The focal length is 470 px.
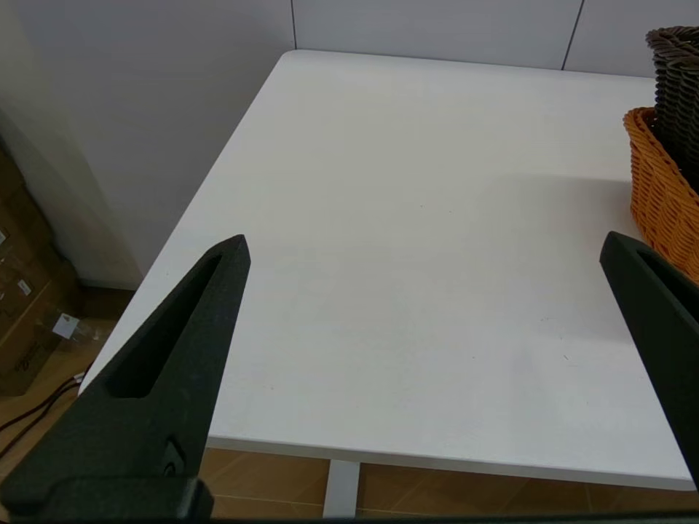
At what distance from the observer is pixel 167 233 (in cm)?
108.9

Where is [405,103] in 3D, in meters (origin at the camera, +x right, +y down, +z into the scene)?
(0.073, -0.203, 0.601)

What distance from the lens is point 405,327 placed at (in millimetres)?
349

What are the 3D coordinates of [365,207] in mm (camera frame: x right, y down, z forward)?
(17, -52, 452)

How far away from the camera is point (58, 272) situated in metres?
1.228

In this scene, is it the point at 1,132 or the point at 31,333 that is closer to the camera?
the point at 1,132

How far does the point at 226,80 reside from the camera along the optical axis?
0.791 meters

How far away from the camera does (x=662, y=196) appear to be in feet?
1.172

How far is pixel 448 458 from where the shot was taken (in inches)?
10.98

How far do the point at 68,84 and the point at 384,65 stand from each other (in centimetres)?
55.5

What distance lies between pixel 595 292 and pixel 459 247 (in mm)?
120

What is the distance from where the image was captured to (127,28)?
2.491ft

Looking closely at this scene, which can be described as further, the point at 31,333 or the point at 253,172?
the point at 31,333

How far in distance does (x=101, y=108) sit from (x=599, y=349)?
0.891 meters

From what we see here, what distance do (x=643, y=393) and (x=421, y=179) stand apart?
28.3 centimetres

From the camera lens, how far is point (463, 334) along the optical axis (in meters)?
0.344

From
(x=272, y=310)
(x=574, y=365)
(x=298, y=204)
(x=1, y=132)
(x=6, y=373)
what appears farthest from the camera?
(x=6, y=373)

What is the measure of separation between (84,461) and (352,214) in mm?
386

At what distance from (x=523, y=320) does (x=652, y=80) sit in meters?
0.552

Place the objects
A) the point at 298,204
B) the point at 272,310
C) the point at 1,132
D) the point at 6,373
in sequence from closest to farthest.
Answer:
the point at 272,310 < the point at 298,204 < the point at 1,132 < the point at 6,373

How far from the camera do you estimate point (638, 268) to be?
0.097 meters

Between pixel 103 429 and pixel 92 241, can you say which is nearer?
pixel 103 429

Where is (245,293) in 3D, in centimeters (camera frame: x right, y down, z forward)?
(-8.0, 2.5, 37.6)
